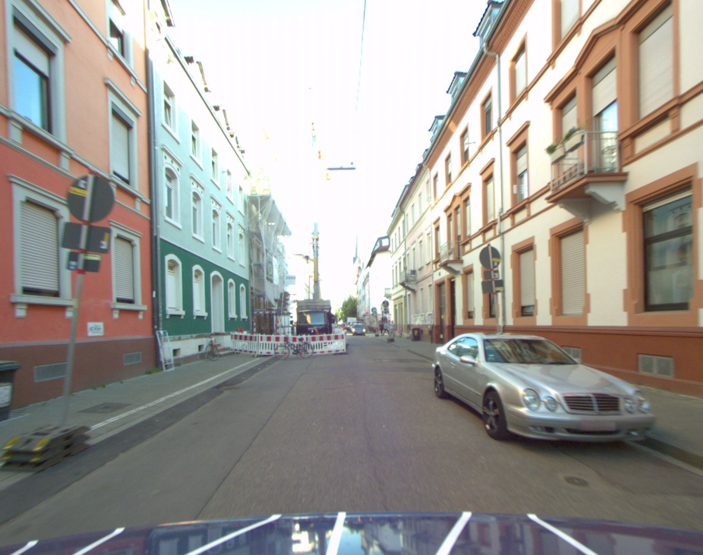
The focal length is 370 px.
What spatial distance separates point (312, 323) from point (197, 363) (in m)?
11.5

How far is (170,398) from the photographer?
7957 millimetres

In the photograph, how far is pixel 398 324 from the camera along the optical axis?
128 feet

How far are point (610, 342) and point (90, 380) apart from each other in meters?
11.8

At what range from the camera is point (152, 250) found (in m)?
11.4

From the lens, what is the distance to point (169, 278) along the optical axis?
12.9 meters

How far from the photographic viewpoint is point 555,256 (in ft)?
35.6

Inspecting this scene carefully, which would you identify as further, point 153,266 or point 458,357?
point 153,266

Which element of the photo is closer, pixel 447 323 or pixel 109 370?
pixel 109 370

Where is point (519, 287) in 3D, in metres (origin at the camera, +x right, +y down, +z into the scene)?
(5.82, 0.43, 13.06)

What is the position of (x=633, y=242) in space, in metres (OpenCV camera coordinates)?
(5.82, -0.67, 7.97)

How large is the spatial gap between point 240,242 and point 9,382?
17.7m

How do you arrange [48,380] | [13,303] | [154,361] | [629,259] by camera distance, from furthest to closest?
[154,361]
[629,259]
[48,380]
[13,303]

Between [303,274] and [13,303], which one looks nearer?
[13,303]

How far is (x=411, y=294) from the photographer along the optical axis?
105ft

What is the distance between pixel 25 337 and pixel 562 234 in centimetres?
1261

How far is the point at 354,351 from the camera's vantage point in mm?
20826

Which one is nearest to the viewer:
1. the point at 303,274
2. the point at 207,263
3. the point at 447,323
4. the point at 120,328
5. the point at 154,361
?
the point at 120,328

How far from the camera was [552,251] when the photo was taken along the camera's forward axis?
10968 mm

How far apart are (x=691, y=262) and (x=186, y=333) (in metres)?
14.3

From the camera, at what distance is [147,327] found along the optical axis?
10848mm

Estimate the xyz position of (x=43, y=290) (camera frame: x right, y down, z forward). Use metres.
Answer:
(-6.18, 0.28, 7.28)

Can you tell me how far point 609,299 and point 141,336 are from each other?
12.2m
